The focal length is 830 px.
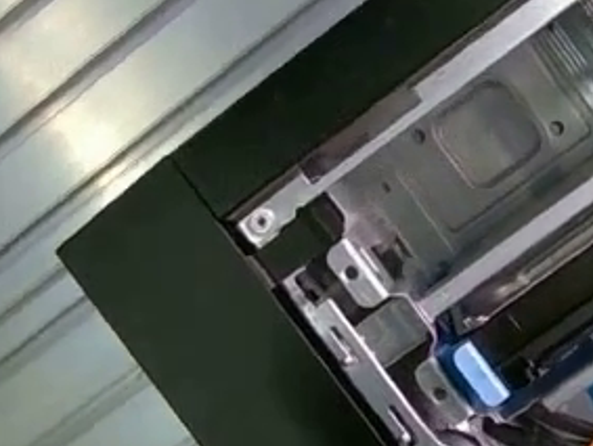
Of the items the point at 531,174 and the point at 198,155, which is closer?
the point at 198,155

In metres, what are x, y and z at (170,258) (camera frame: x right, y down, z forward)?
(-0.028, 0.008, 0.189)

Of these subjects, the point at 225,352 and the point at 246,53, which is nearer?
the point at 225,352

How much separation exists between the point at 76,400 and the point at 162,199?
21.9 centimetres

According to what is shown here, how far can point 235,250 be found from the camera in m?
0.187

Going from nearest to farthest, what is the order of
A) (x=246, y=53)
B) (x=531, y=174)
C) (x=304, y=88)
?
(x=304, y=88) → (x=531, y=174) → (x=246, y=53)

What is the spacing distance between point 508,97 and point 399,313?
0.557 feet

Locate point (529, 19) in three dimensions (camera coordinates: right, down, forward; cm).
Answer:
(5.1, -4.5, 18.1)

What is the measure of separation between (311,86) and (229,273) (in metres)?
0.045

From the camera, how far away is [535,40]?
0.338 metres

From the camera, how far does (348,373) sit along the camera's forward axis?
0.188m

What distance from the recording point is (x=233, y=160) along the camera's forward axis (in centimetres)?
18.5

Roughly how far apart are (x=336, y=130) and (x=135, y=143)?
20.4 cm

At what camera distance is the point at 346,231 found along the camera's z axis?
197 millimetres

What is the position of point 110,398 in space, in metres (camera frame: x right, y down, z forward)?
(-0.083, 0.079, 0.375)

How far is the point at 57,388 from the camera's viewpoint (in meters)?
0.379

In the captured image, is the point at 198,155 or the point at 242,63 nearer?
the point at 198,155

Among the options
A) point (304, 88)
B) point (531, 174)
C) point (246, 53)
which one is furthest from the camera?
point (246, 53)

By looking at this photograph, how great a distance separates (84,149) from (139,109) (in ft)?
0.099

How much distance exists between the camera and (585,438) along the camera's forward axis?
27.2 cm

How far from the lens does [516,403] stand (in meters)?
0.203

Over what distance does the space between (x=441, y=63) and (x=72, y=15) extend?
9.31 inches

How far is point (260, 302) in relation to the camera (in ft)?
0.612
